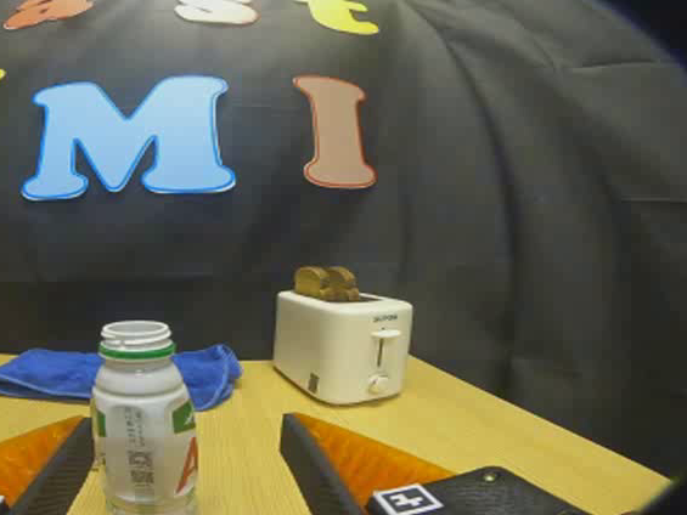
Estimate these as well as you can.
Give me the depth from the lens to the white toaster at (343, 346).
0.485m.
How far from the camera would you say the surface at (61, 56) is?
0.582m.
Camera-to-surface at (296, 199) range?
0.743m.
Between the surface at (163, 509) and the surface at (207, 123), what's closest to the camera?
The surface at (163, 509).
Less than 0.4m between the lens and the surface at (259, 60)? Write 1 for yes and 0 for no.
0
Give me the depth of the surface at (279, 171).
0.734m.
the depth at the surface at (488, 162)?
0.962m.
